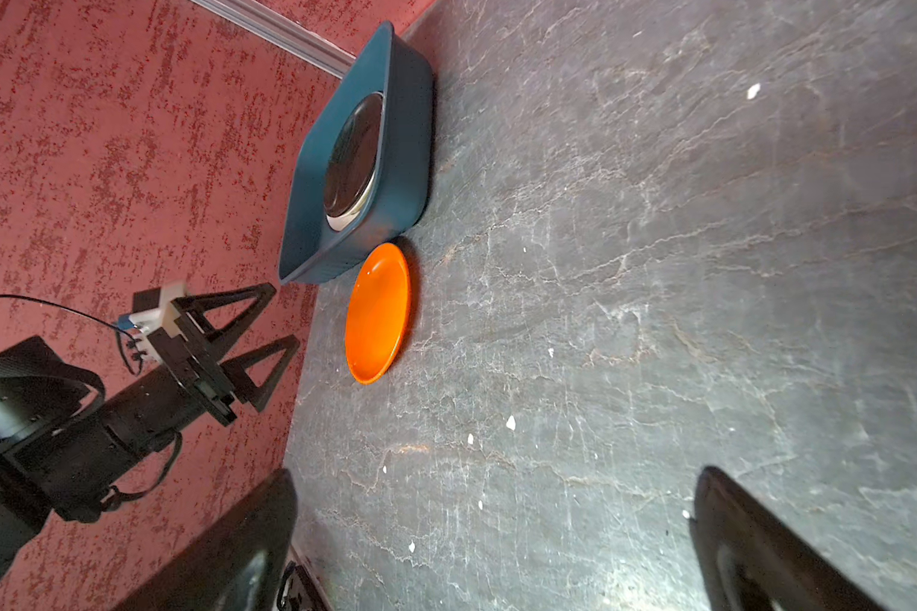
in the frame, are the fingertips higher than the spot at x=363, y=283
No
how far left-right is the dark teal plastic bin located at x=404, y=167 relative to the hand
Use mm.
Left 82 millimeters
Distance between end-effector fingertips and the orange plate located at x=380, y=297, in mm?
405 millimeters
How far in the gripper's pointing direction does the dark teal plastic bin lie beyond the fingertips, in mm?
360 millimeters
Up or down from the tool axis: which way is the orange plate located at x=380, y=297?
Down
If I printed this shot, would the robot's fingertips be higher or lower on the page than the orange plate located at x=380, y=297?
Lower
